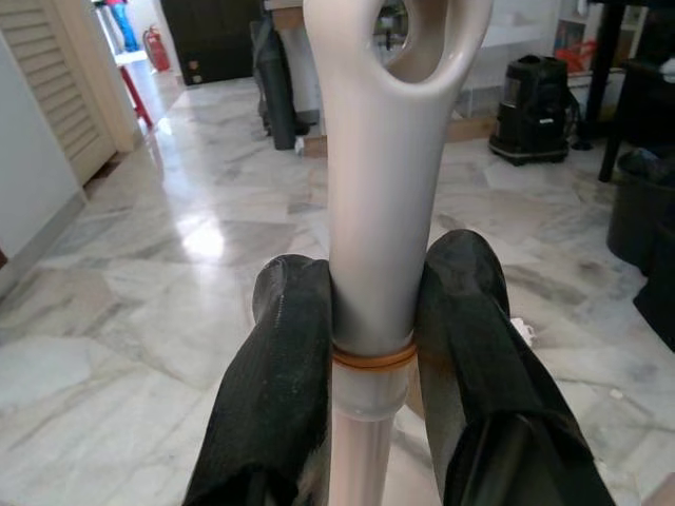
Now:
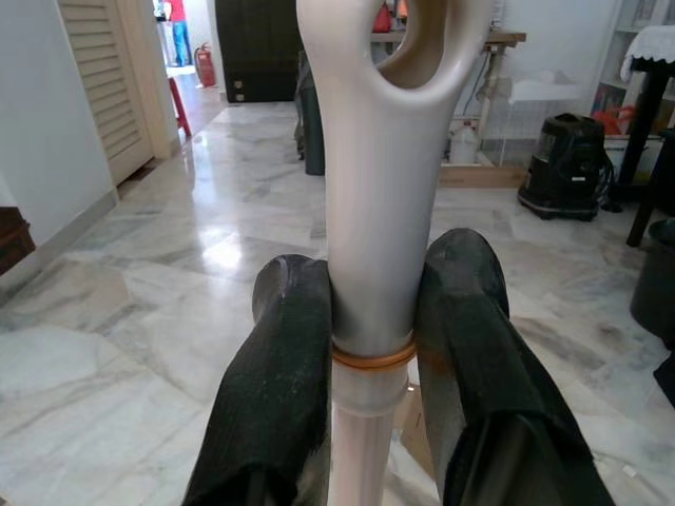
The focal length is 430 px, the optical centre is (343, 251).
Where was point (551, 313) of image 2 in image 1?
[532, 257]
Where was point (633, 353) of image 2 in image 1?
[612, 285]
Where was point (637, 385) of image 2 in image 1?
[618, 314]
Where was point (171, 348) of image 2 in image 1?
[163, 341]
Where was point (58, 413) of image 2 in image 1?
[60, 420]
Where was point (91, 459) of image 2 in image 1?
[100, 458]
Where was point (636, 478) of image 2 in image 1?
[623, 399]
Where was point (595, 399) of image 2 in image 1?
[580, 332]
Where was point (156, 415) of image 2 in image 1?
[158, 408]
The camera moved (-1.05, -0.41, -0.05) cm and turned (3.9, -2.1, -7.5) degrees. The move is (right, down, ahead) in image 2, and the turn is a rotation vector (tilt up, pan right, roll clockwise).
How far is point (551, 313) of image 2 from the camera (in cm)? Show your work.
Same point in image 1: (532, 257)
Lens distortion: small
Without the rotation = (532, 257) rotated by (-3.9, 2.1, 7.5) degrees = (548, 313)
Disparity in x = 548 - 551 = -3 px, too small to triangulate
Depth by eye: about 132.2 cm
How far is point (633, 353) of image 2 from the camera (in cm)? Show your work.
Same point in image 1: (612, 285)
Lens distortion: small
Without the rotation = (612, 285) rotated by (-3.9, 2.1, 7.5) degrees = (628, 353)
Disparity in x = 628 - 633 = -5 px, too small to triangulate
Depth by eye: about 117.0 cm
